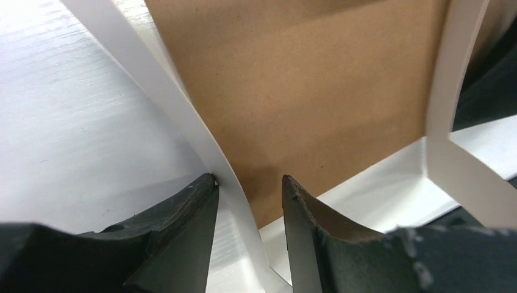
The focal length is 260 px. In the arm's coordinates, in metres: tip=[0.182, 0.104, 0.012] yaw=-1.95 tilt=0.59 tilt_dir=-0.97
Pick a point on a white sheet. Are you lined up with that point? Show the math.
White sheet: at (183, 122)
Going straight down, the gripper lands at: (243, 172)
Error right in the picture: about -0.032 m
Error up in the picture: about 0.035 m
Picture right, in the arm's axes = (cos(yaw), sin(yaw)) = (cos(-1.95), sin(-1.95)) = (-0.370, -0.929)
Picture up, in the arm's axes = (-sin(yaw), cos(yaw)) = (0.929, -0.370)
Move = error right * picture right + error up * picture up = -0.032 * (-0.370, -0.929) + 0.035 * (0.929, -0.370) = (0.044, 0.017) m
New position = tip + move = (0.182, 0.104) + (0.044, 0.017) = (0.226, 0.121) m
Length of the move = sqrt(0.044^2 + 0.017^2) = 0.047 m
Lined up (within 0.02 m)? 0.047 >= 0.02, so no
